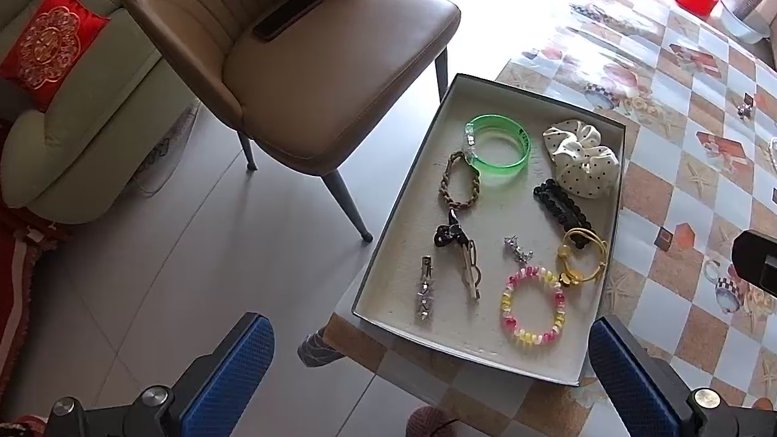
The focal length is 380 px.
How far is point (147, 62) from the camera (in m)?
0.831
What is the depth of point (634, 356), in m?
0.084
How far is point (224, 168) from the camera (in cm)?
109.1
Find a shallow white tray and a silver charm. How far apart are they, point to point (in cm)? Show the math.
Shallow white tray: at (463, 326), depth ≈ 33.5 cm
Silver charm: at (426, 288), depth ≈ 34.5 cm
Difference in the image plane ≈ 4.9 cm
Depth difference = 34.5 - 33.5 = 1.0 cm
Straight-line distance = sqrt(difference in the image plane^2 + depth difference^2) = sqrt(4.9^2 + 1.0^2) = 5.0 cm
